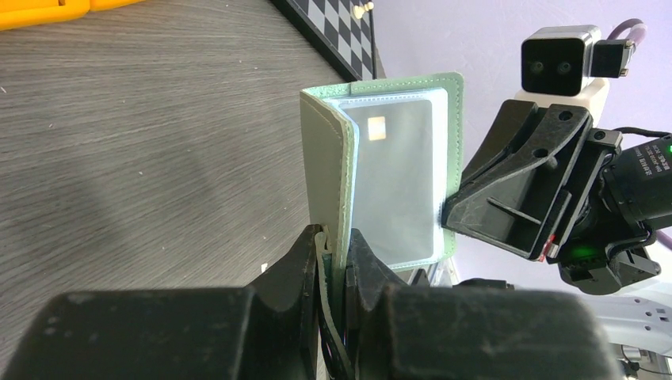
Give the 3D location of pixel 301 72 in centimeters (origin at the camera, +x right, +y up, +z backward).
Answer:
(-4.4, 15.0, -43.3)

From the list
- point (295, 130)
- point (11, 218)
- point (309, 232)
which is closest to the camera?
point (309, 232)

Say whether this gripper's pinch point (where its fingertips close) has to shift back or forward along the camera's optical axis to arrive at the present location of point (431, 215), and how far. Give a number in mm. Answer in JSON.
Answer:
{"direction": "forward", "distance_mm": 37}

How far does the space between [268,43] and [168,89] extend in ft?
0.526

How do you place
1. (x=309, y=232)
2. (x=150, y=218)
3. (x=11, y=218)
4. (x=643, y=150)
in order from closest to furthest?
(x=309, y=232) < (x=11, y=218) < (x=150, y=218) < (x=643, y=150)

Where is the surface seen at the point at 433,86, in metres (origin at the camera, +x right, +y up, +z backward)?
(0.048, 0.052, -0.169)

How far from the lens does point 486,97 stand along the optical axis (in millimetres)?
672

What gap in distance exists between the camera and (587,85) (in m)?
0.235

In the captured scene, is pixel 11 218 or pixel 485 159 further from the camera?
pixel 485 159

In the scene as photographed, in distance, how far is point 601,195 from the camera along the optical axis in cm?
26.9

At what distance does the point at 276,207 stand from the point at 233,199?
5.5cm

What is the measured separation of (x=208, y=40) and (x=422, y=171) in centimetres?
24.2

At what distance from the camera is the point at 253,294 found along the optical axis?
3.8 centimetres

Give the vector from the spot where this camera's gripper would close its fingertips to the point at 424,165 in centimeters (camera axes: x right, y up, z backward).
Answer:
(4.9, 3.2, -2.8)

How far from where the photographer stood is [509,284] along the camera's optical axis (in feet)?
2.575

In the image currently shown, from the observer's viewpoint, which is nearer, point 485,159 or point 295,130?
point 485,159

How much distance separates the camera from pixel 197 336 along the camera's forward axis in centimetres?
3.1

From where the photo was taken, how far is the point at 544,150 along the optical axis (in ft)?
0.668

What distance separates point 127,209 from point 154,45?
130 millimetres

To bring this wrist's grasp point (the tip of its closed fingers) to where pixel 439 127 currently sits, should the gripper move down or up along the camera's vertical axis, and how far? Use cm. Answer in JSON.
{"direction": "up", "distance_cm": 5.1}

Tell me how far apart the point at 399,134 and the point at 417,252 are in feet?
0.220

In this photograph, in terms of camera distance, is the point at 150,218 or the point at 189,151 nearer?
the point at 150,218

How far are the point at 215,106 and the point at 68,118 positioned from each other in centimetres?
11.6

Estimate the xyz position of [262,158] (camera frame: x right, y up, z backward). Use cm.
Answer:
(-7.2, 3.2, -33.7)

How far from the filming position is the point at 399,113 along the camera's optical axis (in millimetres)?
165

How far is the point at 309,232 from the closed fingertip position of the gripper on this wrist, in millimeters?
21

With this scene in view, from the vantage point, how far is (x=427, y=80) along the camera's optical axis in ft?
0.547
